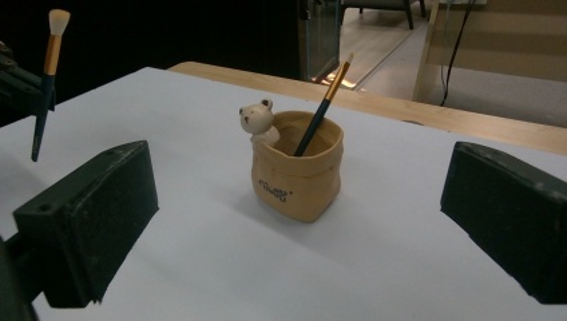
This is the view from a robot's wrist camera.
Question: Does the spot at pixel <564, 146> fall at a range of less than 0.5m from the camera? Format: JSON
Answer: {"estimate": true}

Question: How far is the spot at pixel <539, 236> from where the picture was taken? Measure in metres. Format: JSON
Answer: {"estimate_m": 0.061}

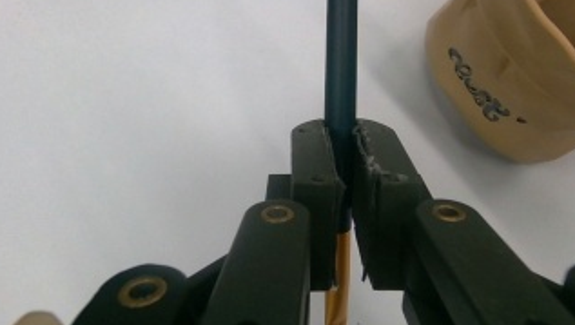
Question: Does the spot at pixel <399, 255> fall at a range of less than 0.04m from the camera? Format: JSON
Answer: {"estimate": false}

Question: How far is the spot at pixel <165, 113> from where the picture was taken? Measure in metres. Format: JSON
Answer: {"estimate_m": 0.197}

